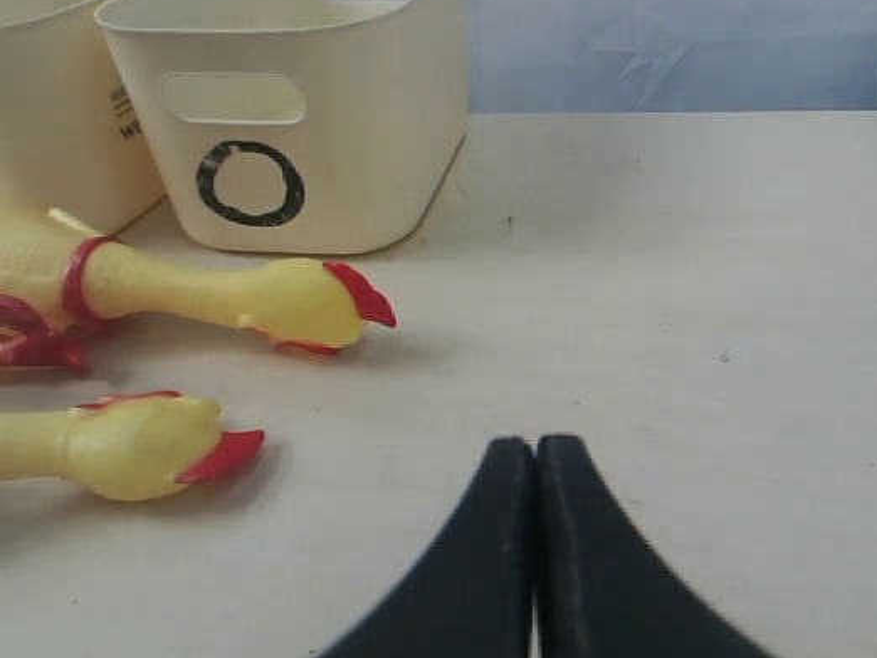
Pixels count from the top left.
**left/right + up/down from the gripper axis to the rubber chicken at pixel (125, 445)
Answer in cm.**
Left 16.5 centimeters, down 11.2 centimeters

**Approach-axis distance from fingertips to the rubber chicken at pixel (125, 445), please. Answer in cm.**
19.6 centimeters

